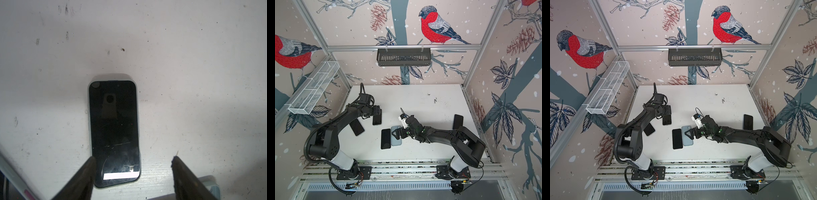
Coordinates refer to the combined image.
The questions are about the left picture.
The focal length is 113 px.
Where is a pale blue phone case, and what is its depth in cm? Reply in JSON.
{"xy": [114, 131], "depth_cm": 16.8}
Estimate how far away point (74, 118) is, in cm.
16.5
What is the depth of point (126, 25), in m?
0.188
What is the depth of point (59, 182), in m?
0.159
